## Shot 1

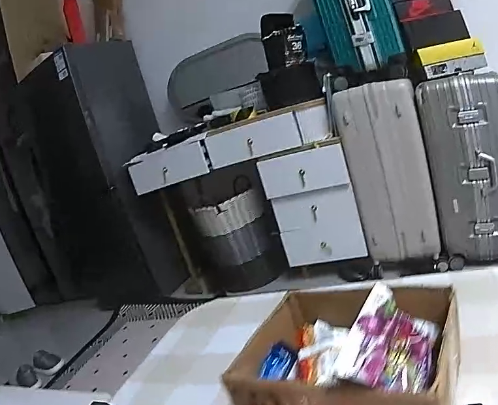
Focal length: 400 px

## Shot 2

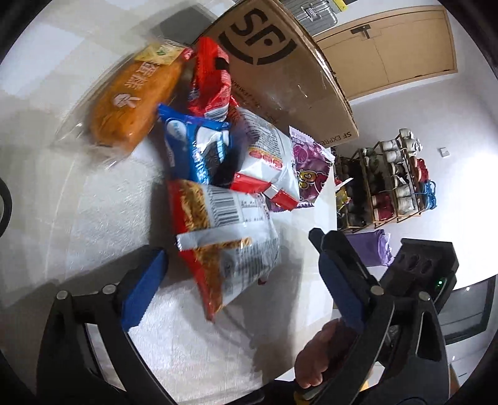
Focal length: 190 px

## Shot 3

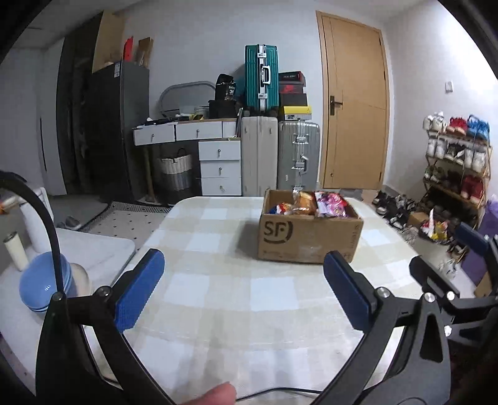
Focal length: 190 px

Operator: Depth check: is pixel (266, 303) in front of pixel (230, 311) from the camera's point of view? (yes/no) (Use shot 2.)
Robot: no
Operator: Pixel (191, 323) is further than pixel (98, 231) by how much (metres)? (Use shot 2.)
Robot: 0.03 m
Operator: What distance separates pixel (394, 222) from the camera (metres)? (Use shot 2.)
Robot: 1.40 m
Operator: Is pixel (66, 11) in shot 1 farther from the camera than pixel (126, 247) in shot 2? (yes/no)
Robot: yes
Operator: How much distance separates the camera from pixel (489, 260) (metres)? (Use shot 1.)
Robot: 1.48 m
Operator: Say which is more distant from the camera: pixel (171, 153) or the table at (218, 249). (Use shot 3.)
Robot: pixel (171, 153)
